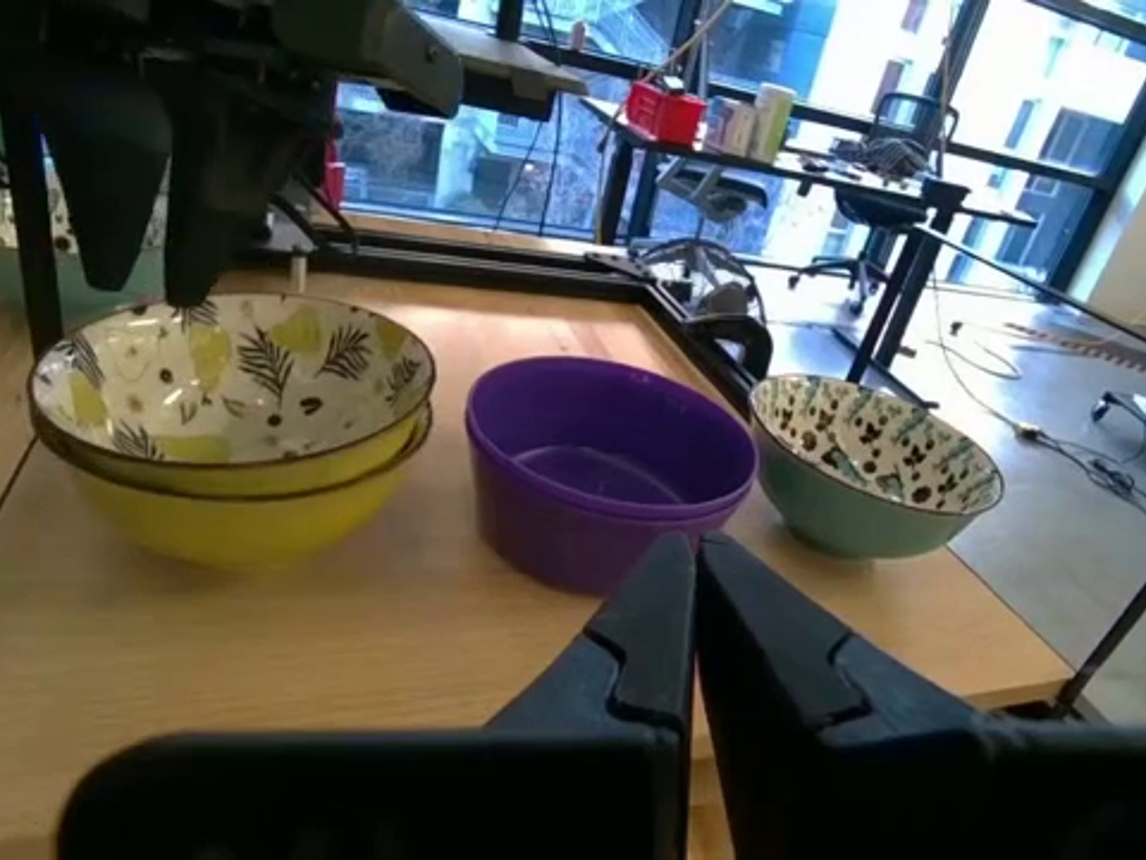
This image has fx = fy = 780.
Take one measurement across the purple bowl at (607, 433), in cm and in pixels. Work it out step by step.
Actual size ≈ 11.6 cm
Opposite edges: (468, 397), (753, 479)
Size in pixels = sqrt((753 - 468)^2 + (479 - 397)^2) = 297 px
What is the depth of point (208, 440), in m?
0.286
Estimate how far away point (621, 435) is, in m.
0.361
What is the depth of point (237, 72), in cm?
22.9
